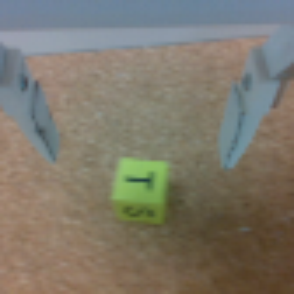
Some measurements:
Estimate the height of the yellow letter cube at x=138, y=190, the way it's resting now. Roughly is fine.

It stands 3 centimetres high.

